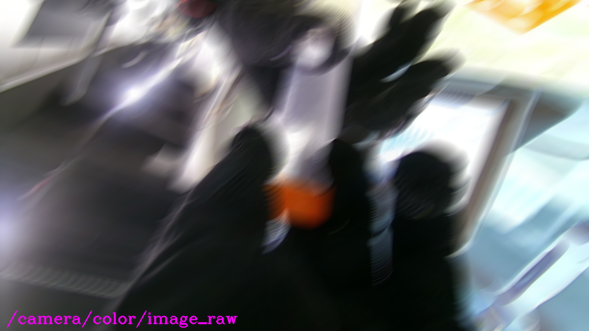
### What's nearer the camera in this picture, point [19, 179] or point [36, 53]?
point [19, 179]

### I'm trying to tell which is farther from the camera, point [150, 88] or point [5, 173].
point [150, 88]

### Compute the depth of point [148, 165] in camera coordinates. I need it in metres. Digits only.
3.41

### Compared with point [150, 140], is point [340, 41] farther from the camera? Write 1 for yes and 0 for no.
0

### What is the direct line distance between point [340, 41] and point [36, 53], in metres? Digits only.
4.85

